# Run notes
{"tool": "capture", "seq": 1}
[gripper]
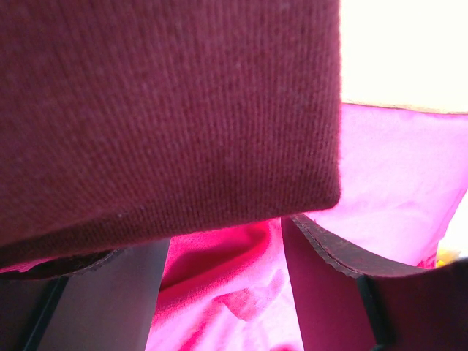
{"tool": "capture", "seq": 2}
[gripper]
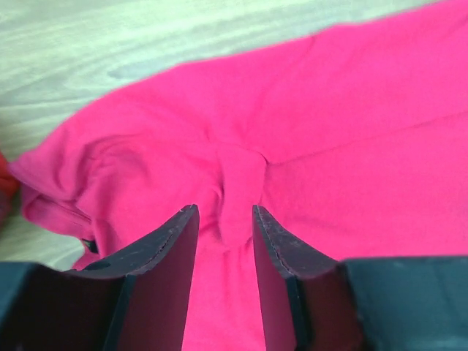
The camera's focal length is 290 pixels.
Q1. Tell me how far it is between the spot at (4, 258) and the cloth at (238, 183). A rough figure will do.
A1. Roughly 245 mm.

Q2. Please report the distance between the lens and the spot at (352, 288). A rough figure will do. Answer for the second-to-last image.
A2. Roughly 60 mm.

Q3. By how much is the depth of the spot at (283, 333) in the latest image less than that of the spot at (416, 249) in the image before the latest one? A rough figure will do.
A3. 318 mm.

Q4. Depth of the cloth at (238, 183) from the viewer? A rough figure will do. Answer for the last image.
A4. Roughly 266 mm.

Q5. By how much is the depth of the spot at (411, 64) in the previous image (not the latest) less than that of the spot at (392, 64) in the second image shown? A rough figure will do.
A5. 45 mm.

